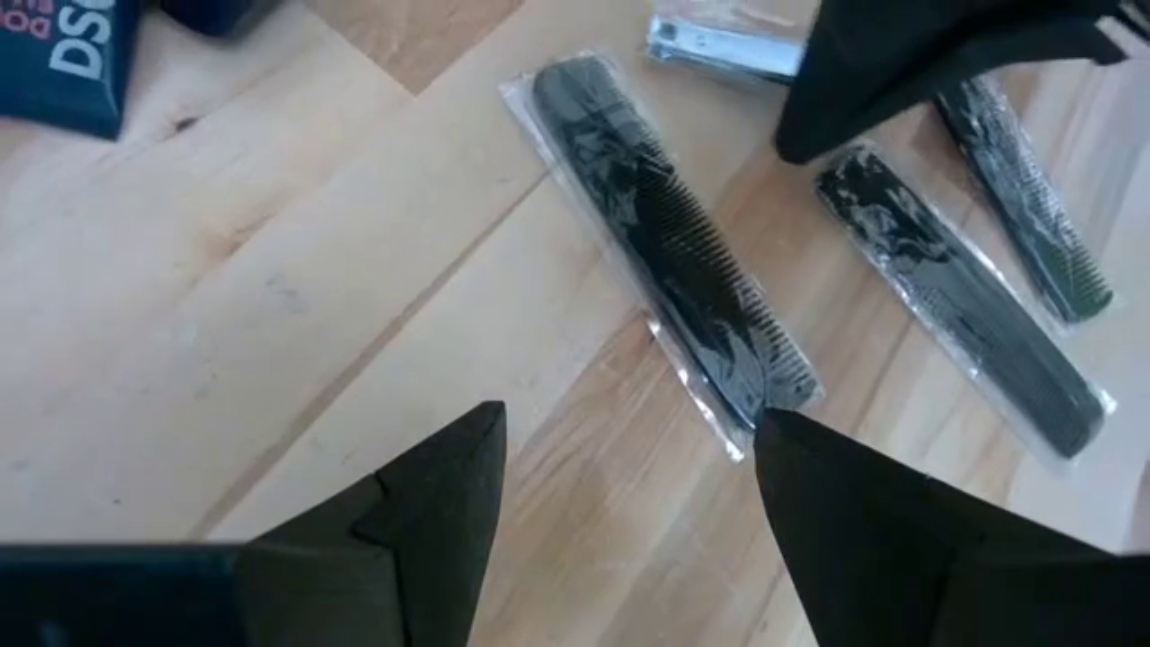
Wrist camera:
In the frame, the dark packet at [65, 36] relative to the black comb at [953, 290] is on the left.
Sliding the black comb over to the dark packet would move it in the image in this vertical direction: up.
